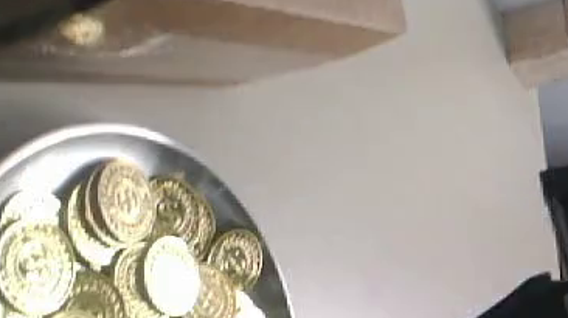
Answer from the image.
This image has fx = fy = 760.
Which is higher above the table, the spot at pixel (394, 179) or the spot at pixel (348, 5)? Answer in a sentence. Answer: The one that's higher is the spot at pixel (348, 5).
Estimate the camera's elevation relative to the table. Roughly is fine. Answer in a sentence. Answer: The lens's height over the table is 23 centimeters.
